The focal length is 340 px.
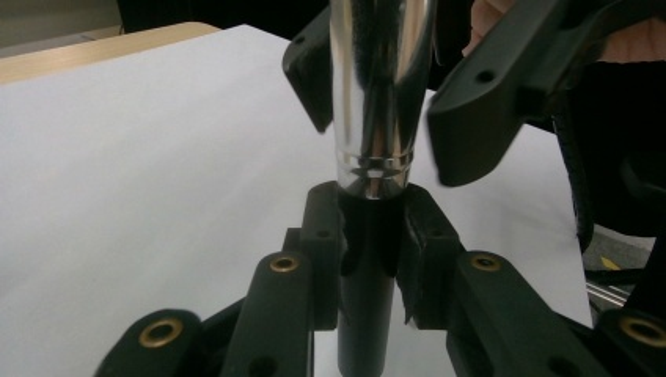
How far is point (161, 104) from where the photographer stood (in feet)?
1.056

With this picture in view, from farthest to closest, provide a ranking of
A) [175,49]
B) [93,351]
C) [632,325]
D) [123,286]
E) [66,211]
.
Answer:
[175,49], [66,211], [123,286], [93,351], [632,325]

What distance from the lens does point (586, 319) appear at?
0.226m

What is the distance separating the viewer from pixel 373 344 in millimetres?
100

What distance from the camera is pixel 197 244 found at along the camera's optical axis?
8.27 inches

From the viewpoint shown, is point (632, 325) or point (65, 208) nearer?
point (632, 325)

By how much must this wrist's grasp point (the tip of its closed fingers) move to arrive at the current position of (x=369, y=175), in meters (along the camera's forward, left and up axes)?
(-0.040, 0.002, 0.010)

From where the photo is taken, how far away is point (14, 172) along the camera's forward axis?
0.738 ft

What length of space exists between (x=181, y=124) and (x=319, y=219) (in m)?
0.264

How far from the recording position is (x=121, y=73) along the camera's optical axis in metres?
0.351

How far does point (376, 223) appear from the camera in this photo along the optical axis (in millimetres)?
83

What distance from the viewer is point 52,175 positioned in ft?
0.751

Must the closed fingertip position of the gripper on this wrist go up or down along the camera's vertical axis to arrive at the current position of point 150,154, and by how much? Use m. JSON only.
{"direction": "up", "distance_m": 0.034}

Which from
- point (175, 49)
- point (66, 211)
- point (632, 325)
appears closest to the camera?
point (632, 325)

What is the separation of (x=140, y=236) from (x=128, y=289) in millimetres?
37

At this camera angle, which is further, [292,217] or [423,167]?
[423,167]

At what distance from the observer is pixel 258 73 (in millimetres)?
417

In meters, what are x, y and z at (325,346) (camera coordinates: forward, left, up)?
(0.178, 0.004, -0.082)

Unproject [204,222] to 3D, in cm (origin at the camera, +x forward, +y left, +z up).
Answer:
(22.4, 8.5, -2.2)

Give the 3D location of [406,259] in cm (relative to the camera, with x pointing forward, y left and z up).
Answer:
(8.5, -1.8, -1.8)

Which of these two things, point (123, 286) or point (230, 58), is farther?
point (230, 58)

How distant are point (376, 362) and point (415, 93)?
0.280ft

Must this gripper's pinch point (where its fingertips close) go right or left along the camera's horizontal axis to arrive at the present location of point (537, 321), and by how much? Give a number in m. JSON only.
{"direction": "right", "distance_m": 0.023}

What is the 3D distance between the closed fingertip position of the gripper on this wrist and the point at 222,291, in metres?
0.116

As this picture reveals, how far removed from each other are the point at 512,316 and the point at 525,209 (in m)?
0.292

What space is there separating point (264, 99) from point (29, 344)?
0.279 meters
